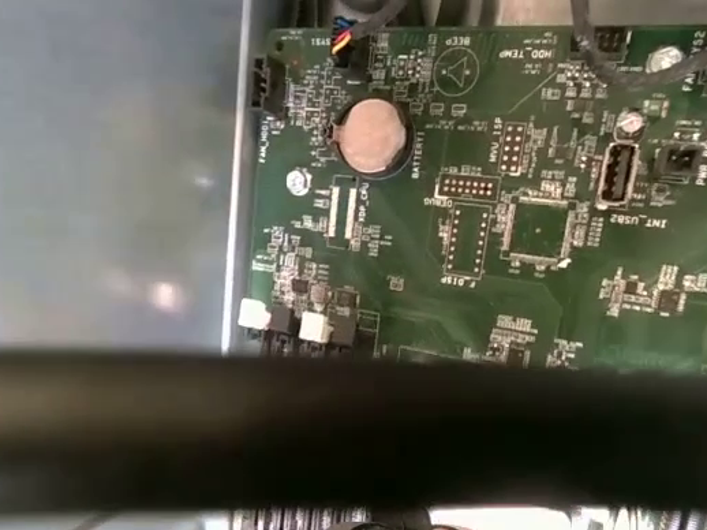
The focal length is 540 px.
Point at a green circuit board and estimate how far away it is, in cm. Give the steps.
Location: (490, 253)
Opposite edges: (517, 28), (517, 365)
Apparent size = 365 - 28 = 337 px
True size ≈ 8.9 cm
Distance = focal length · true size / apparent size = 540 · 8.9 / 337 = 14.3 cm
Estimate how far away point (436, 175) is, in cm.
15.1
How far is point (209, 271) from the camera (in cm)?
16.7
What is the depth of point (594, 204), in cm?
13.8
